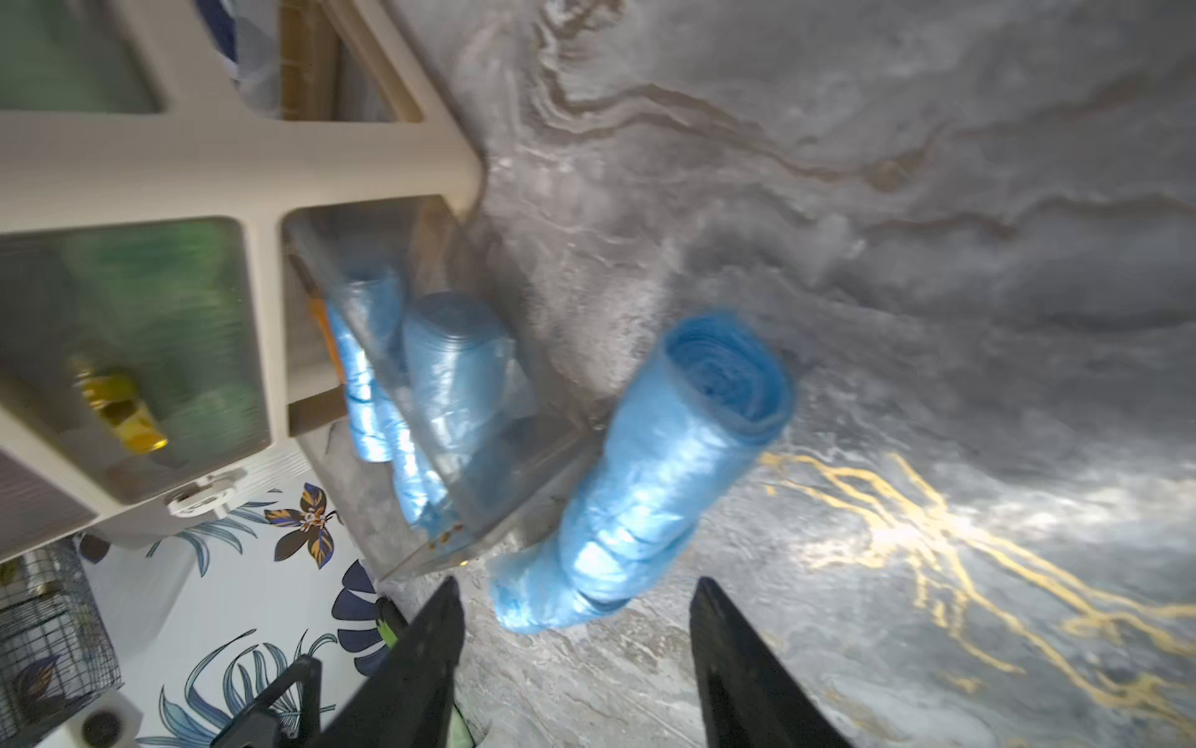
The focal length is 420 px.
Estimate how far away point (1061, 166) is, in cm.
7.5
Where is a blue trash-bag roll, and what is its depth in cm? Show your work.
Position in the image: (458, 346)
Edge pixels: (447, 291), (478, 444)
Apparent size = sqrt((478 - 447)^2 + (444 - 291)^2) = 156 px
Physical size ≈ 5.6 cm
Depth = focal length * physical size / apparent size = 420 * 5.6 / 156 = 15.1 cm
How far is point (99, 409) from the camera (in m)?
0.15
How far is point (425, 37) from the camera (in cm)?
17.9
